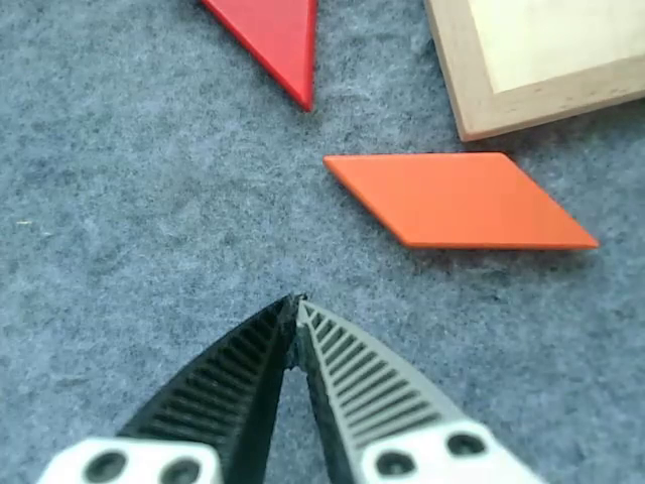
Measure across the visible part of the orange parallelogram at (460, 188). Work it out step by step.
Real size ≈ 2.5 cm
Edge pixels: (460, 248), (461, 154)
Size in pixels = √((461 − 460)² + (248 − 154)²) = 94 px
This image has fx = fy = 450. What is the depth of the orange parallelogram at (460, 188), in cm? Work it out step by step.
Distance from the camera = focal length × real size ÷ size in pixels = 450 × 2.5 ÷ 94 = 12.0 cm
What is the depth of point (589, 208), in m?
0.124
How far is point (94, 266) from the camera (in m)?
0.146
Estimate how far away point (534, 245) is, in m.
0.117
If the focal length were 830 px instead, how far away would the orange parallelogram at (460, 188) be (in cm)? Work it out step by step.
Distance from the camera = focal length × real size ÷ size in pixels = 830 × 2.5 ÷ 94 = 22.1 cm
